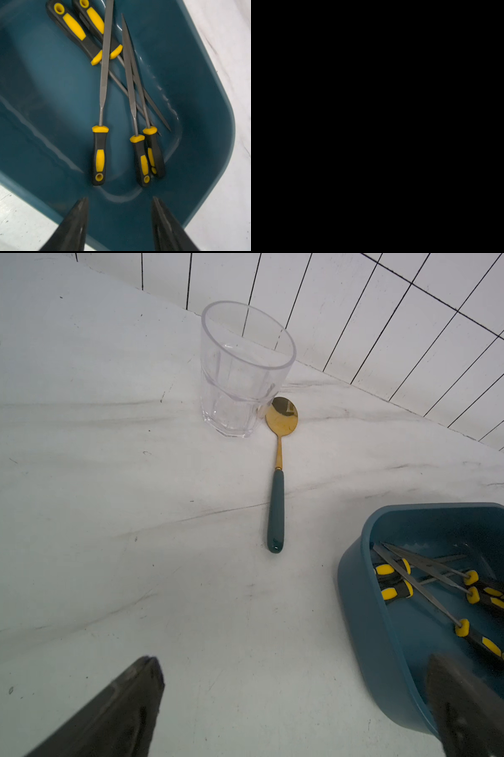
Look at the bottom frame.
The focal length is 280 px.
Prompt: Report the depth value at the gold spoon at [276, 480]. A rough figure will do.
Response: ~283 mm

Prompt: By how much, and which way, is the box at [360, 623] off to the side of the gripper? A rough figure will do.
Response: right: 58 mm

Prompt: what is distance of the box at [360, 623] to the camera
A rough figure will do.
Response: ~218 mm

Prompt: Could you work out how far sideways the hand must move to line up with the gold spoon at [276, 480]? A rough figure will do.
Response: left: 8 mm

